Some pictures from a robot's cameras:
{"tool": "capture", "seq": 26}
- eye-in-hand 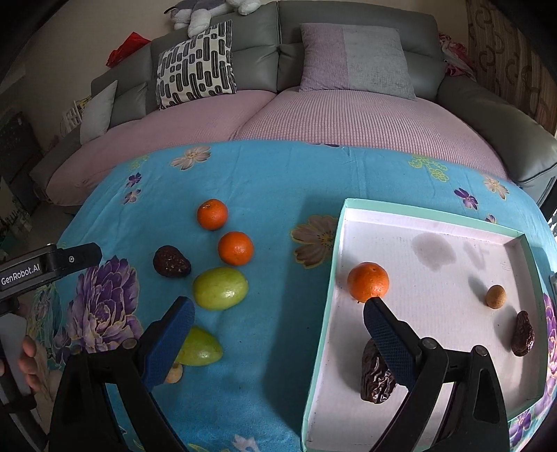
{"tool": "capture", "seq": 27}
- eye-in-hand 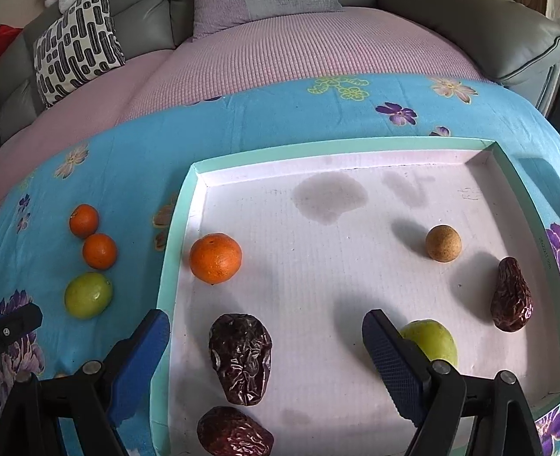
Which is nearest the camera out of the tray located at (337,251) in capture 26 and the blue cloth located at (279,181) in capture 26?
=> tray
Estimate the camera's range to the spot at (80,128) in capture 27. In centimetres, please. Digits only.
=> 44.2
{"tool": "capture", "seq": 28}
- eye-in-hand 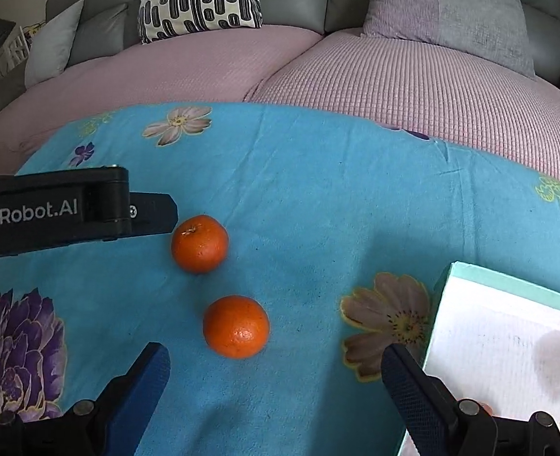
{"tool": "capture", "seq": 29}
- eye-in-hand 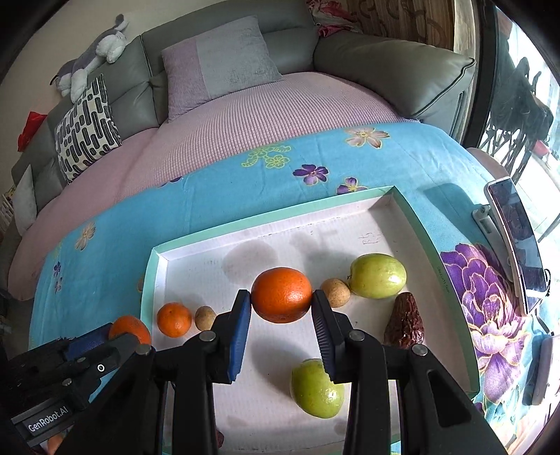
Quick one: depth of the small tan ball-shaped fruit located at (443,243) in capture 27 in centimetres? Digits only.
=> 15.1
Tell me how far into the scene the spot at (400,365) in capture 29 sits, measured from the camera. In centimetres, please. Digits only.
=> 6.3
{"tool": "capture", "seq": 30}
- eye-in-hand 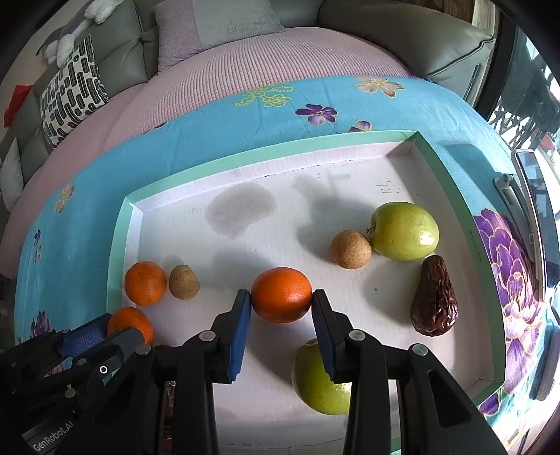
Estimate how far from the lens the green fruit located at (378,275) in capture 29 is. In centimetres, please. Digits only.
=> 15.2
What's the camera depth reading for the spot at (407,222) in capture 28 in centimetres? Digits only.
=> 20.2
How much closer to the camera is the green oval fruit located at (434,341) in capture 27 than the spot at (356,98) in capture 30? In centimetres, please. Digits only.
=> 10.9
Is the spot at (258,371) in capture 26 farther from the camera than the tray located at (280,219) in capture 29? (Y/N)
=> N
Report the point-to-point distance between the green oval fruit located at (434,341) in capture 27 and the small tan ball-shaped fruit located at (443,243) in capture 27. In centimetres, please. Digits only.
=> 6.8
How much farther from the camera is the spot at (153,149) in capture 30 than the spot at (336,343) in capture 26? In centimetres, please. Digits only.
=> 8.6
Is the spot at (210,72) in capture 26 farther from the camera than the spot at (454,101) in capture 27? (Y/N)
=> Y
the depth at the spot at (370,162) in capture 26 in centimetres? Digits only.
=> 29.3
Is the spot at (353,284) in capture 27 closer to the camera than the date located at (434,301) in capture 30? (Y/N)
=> N
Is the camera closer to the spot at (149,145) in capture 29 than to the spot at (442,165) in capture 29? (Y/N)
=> N
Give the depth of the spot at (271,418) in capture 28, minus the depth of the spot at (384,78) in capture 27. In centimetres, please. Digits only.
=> -17.4
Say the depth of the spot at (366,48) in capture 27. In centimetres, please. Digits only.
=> 36.6
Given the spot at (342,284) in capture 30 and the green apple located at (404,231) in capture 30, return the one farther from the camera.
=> spot at (342,284) in capture 30
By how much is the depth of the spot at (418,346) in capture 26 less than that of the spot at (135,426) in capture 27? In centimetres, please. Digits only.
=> 7.1
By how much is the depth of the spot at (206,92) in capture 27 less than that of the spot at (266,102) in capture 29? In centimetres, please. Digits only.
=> 6.5
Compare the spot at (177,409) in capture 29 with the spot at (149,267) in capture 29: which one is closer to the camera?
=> spot at (177,409) in capture 29
